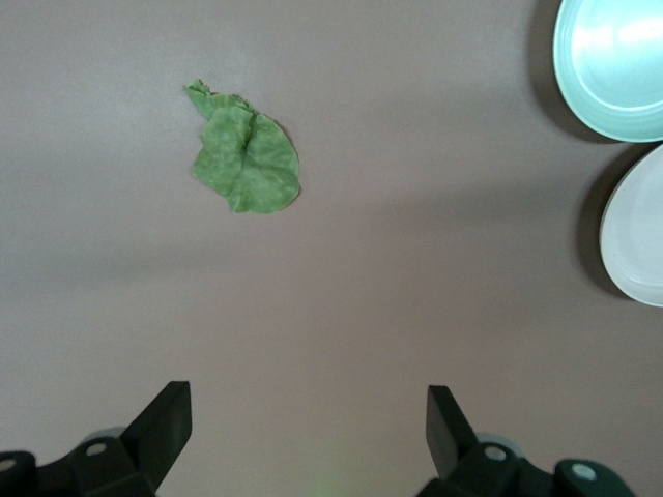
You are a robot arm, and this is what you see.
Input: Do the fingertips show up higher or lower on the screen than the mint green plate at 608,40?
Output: Lower.
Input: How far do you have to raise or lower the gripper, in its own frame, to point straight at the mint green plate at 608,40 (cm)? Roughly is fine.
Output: Up by 24 centimetres.
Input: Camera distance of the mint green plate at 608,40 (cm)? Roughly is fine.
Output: Around 37 centimetres.
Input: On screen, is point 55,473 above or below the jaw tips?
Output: Below.
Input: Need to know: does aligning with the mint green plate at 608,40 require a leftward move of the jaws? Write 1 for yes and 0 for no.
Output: 0
